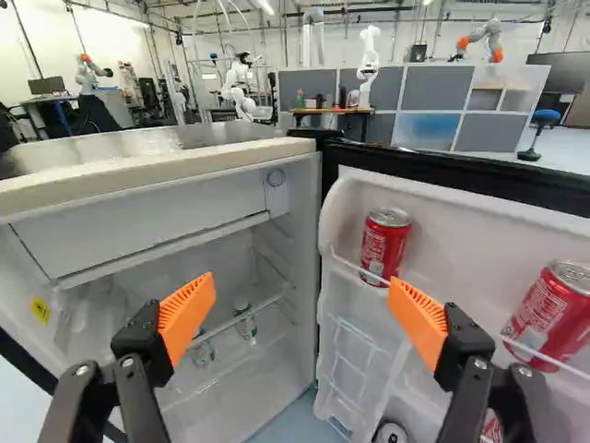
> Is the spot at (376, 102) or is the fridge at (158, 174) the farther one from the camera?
The spot at (376, 102)
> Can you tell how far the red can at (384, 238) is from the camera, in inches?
10.6 in
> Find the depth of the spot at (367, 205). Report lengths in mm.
327 mm
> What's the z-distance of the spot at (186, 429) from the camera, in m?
0.558 m
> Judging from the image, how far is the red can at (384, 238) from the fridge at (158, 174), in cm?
27.3 cm
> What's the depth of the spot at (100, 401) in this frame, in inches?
3.9 in
